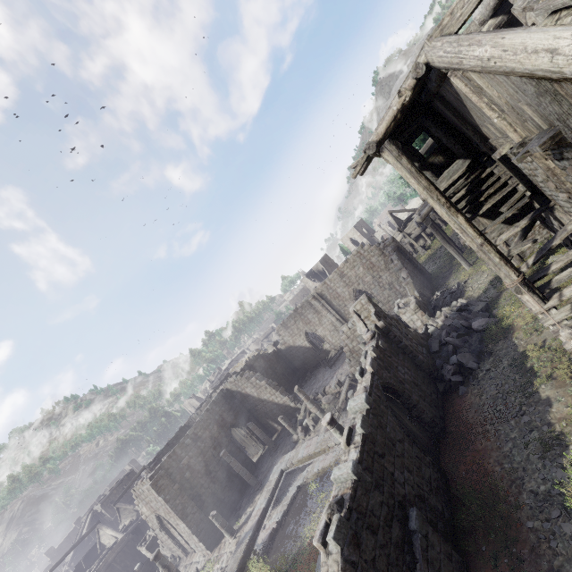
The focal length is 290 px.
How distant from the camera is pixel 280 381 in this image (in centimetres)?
3456

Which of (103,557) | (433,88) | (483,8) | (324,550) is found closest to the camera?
(324,550)

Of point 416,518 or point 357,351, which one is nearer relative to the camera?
point 416,518

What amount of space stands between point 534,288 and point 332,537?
7824 millimetres

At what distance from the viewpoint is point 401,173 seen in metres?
7.82

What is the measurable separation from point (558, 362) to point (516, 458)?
3.62 meters

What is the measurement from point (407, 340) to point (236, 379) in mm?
18633

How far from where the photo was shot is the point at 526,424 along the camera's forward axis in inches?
354

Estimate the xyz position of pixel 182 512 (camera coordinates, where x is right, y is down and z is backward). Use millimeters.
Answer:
(-7439, 16326, -20609)

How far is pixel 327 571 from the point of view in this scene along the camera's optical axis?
6051 millimetres

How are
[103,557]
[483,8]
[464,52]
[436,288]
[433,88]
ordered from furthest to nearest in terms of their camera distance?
1. [103,557]
2. [436,288]
3. [483,8]
4. [433,88]
5. [464,52]

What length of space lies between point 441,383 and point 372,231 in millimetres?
70166

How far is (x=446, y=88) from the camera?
772 centimetres

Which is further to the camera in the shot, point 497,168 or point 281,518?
point 281,518

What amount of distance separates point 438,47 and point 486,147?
3.88m

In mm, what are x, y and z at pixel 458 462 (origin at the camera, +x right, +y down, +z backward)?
(6047, 6172, -10000)

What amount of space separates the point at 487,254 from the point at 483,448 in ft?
22.3

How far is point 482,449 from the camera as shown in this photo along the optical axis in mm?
9672

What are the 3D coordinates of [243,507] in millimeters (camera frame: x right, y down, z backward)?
(-3261, 16991, -21969)

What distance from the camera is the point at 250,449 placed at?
2825cm

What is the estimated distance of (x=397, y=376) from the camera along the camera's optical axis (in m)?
12.0

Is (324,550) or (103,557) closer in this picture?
(324,550)

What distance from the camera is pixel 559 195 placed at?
23.9ft
